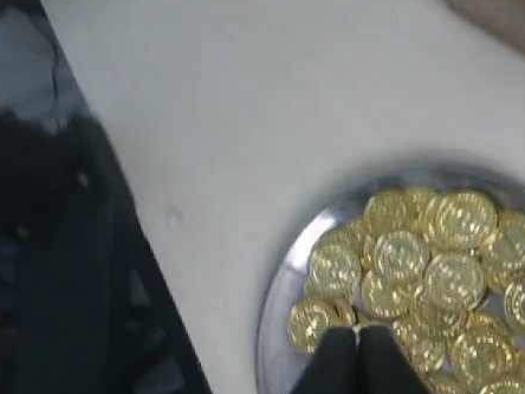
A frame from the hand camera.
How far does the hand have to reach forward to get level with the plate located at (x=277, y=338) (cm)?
20.6 cm in the pointing direction.
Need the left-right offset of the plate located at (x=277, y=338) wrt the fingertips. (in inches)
Should be 1.7 in left.
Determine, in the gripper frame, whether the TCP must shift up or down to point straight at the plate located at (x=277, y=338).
You'd move down.
